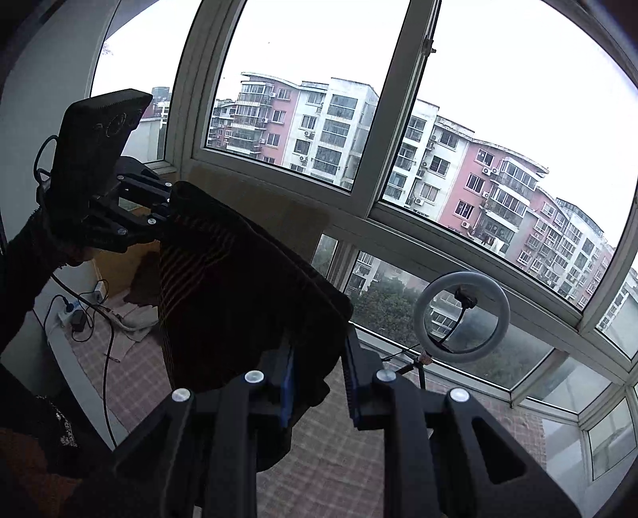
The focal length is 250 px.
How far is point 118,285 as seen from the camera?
2.112ft

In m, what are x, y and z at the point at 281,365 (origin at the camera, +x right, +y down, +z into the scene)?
(-0.014, 0.038, 0.087)

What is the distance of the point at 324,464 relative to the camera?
436mm

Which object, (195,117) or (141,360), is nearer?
(141,360)

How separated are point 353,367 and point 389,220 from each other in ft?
1.877

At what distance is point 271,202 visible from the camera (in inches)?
25.52

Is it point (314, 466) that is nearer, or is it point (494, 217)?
point (314, 466)

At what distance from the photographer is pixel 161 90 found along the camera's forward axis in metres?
0.540

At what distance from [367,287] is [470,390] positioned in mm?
586

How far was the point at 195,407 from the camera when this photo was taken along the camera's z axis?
0.205ft

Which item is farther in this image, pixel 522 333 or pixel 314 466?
pixel 522 333

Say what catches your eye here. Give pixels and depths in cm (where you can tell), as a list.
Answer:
- ring light (461, 316)
- pale cloth (135, 318): 58.0 cm
- garment (240, 287)

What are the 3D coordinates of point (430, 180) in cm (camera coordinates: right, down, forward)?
(28.5, -21.7, 55.8)

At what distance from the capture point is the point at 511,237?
1.706ft

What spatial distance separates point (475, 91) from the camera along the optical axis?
1.170 feet

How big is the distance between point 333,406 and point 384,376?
61.6 cm

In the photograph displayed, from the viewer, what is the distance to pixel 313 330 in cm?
11.6

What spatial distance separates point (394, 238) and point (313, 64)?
51.1 cm
